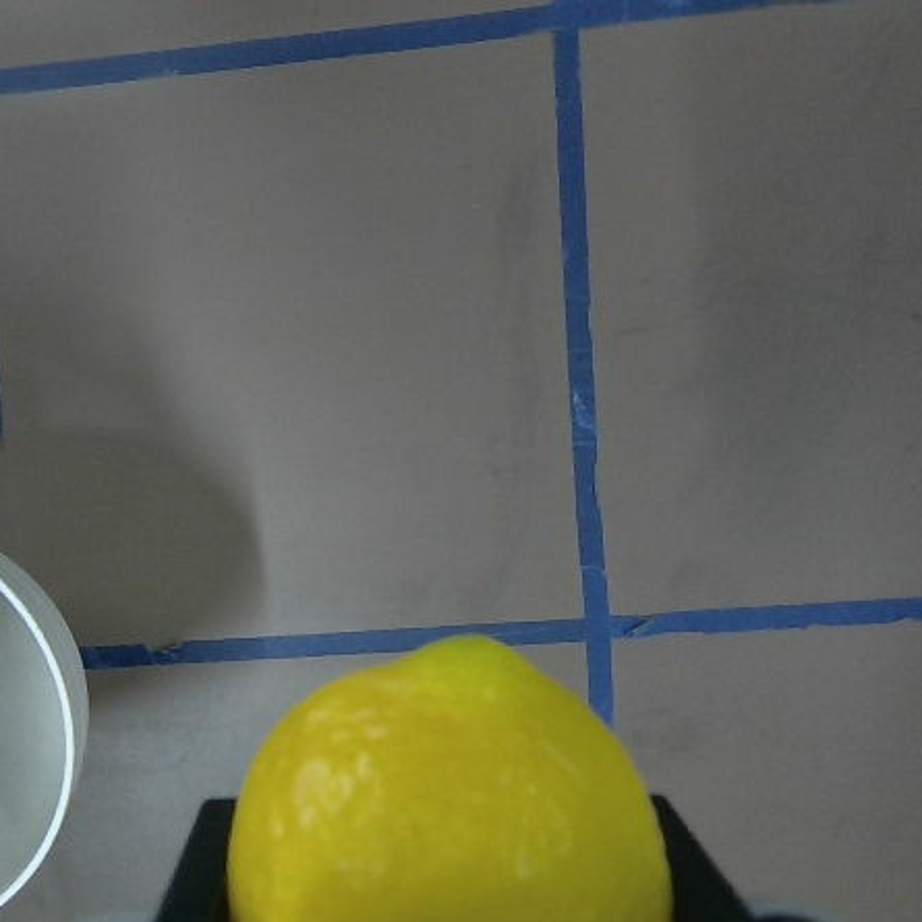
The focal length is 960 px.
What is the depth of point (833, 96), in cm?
35.7
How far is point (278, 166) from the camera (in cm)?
37.8
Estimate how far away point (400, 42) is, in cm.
36.6
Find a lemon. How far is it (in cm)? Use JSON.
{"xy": [446, 833], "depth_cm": 12.8}
